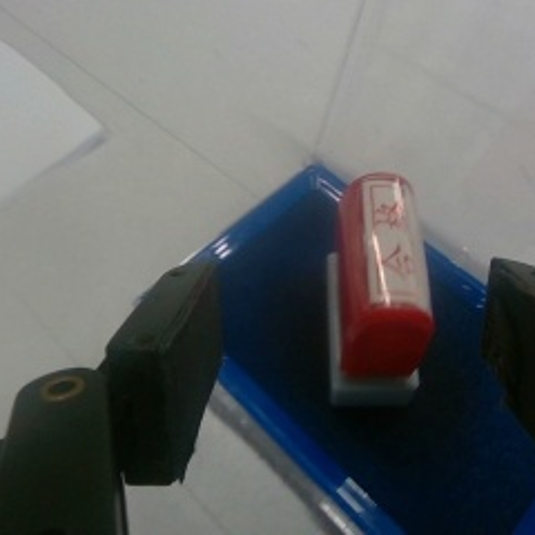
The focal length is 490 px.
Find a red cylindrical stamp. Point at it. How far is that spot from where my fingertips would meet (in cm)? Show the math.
Where the fingertips would meet: at (347, 295), depth ≈ 11.2 cm
Red cylindrical stamp: at (386, 317), depth ≈ 11.7 cm
Ahead = object depth − fingertip depth = 11.7 − 11.2 = 0.5 cm
Right of the fingertips ≈ 1.0 cm
Down from the fingertips ≈ 0.6 cm
Straight-line distance = √(ahead² + right² + down²) = √(0.5² + 1.0² + 0.6²) = 1.3 cm
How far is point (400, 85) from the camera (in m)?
0.235
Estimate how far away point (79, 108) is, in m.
0.228
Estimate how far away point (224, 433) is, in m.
0.154
